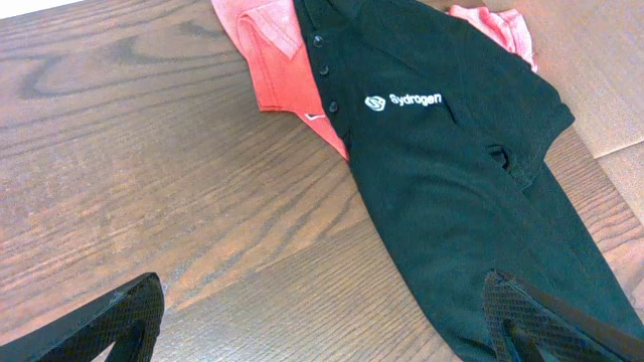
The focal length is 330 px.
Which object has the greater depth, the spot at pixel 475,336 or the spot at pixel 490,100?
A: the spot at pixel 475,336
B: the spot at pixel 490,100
B

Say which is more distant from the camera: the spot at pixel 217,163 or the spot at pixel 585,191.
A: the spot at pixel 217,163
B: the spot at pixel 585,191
B

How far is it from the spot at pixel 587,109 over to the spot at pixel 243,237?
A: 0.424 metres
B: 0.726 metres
A

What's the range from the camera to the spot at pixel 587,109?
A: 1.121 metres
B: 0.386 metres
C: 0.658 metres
B

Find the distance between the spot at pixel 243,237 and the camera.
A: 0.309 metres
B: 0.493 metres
A

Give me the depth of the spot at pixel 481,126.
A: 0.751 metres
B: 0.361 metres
B

